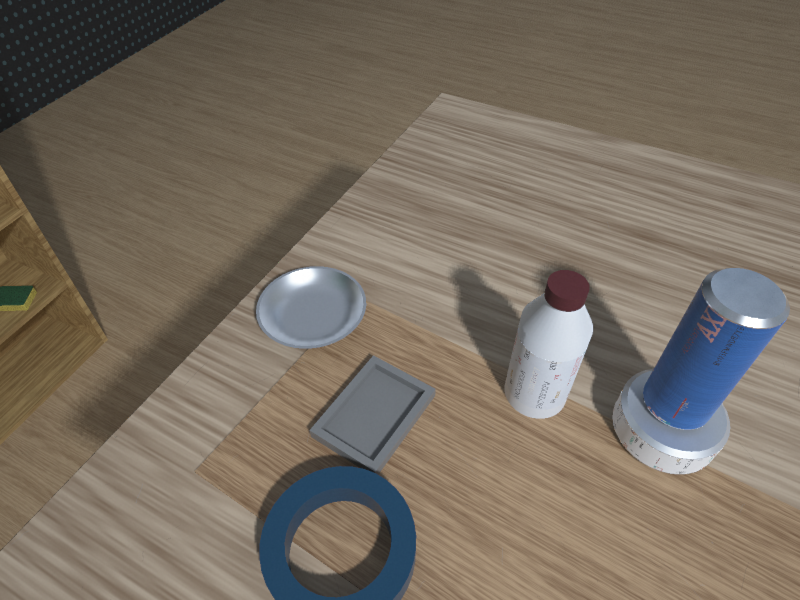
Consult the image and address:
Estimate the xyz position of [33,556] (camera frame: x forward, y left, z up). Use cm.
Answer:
(42.7, 27.3, -19.1)

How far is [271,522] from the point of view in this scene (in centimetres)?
41.7

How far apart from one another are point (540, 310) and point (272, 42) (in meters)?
3.002

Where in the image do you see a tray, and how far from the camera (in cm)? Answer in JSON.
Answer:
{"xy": [373, 415], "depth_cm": 50.0}

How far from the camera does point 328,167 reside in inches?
88.46

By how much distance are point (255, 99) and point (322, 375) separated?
236.3 centimetres

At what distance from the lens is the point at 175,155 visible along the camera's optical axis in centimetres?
230.6

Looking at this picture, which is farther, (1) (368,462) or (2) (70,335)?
(2) (70,335)

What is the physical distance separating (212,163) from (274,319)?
6.211ft

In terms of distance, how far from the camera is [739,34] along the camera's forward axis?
9.962 feet

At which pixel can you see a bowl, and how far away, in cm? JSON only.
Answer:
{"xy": [311, 307], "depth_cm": 58.3}

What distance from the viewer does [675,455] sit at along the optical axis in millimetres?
443

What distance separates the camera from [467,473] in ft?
1.532

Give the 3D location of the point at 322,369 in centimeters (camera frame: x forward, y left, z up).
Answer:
(53.6, 7.3, -6.5)

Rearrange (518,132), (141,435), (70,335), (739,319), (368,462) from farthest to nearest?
(70,335)
(518,132)
(141,435)
(368,462)
(739,319)

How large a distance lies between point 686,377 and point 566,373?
0.278 ft

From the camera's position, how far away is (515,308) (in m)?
0.589

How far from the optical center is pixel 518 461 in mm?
474

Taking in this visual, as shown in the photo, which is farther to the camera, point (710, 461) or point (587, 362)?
point (587, 362)
